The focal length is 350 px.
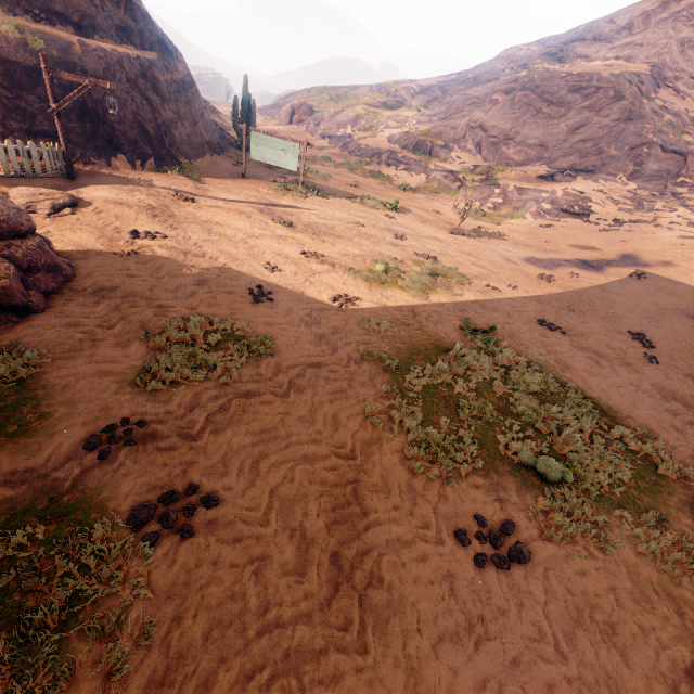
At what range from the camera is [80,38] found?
43.1 feet

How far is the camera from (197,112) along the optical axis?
18.8 metres

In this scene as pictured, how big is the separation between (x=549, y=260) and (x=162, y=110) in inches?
728

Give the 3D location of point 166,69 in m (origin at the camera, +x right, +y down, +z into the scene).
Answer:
(-8.72, -13.37, 16.75)

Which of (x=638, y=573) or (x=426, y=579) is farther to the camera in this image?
(x=638, y=573)

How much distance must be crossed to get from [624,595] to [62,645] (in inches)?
215

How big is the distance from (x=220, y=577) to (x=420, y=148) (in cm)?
3452

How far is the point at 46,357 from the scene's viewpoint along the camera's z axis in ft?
15.9

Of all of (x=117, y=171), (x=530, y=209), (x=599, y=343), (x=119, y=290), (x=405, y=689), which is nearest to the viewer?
(x=405, y=689)

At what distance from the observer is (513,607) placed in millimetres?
3576

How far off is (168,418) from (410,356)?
14.4ft

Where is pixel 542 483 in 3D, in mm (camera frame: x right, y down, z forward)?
(2840, 1975, 5035)

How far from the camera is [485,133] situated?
2986 centimetres

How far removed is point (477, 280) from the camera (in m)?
11.6

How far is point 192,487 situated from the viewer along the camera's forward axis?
373cm

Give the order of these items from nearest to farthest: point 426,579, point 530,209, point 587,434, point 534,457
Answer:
point 426,579, point 534,457, point 587,434, point 530,209

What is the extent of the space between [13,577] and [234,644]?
1.90 metres

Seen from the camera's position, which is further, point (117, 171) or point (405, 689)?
point (117, 171)

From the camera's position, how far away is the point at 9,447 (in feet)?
12.2

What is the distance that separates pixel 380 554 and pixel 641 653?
9.01ft

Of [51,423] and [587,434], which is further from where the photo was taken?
[587,434]

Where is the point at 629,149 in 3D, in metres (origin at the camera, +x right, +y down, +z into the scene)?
(18.75, -13.14, 23.03)

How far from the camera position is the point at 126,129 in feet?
43.9
